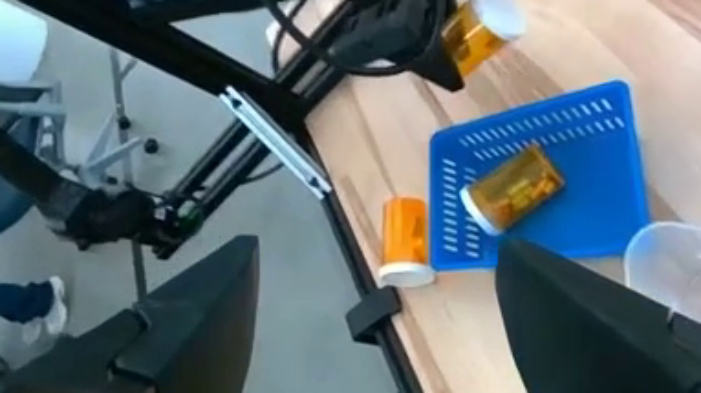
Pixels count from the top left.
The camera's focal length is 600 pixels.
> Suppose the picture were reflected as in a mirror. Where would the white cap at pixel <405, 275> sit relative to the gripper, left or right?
left
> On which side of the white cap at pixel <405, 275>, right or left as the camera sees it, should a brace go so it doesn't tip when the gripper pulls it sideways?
left
